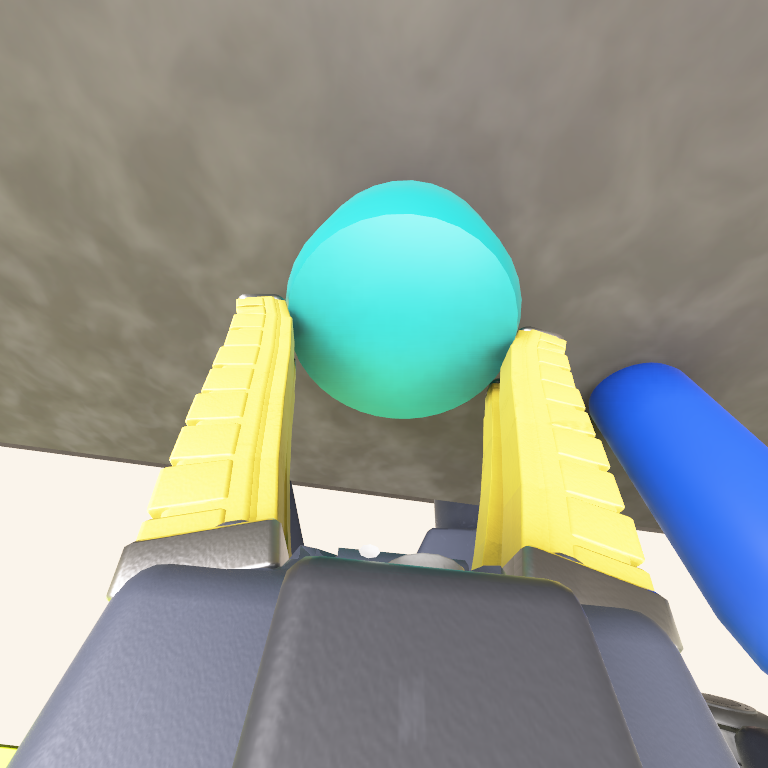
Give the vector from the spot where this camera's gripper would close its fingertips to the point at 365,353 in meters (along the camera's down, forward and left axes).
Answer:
(0.001, -0.015, 0.014)

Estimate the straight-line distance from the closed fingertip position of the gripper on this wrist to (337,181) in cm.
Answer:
11.3

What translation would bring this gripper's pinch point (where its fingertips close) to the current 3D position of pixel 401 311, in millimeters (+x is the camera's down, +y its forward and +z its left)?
(-14, -28, -1)

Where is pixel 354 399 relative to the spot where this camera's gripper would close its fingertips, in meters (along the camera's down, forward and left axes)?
(0.022, 0.007, 0.021)

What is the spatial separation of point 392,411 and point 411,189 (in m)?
0.097

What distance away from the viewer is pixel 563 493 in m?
0.071

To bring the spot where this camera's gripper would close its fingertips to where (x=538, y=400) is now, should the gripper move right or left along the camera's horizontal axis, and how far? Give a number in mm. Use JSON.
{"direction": "right", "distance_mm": 42}

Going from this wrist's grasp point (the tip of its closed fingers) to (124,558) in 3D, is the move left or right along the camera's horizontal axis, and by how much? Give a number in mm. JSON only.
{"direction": "left", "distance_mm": 48}

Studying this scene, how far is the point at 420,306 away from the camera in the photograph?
4.57 inches

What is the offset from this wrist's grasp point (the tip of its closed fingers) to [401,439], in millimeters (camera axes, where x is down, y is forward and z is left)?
(71, 169, -12)

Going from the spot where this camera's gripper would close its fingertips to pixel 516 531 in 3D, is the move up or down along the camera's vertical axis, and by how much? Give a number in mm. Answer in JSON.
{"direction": "down", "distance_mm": 46}

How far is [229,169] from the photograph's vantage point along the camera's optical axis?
0.178 m

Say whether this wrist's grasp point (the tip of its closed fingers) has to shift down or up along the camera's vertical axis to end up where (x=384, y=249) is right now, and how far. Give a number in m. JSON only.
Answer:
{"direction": "up", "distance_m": 0.033}

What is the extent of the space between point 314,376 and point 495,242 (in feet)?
0.311

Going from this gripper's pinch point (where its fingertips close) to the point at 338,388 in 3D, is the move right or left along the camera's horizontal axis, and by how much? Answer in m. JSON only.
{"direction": "left", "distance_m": 0.028}

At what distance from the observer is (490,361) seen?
13.3 centimetres

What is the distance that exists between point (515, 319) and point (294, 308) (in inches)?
3.50

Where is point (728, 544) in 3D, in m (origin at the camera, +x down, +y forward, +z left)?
(0.078, 0.149, -0.167)

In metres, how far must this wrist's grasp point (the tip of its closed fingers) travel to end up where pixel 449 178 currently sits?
0.109

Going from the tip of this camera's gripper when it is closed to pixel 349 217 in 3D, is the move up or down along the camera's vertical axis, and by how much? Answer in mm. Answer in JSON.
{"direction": "up", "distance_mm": 44}
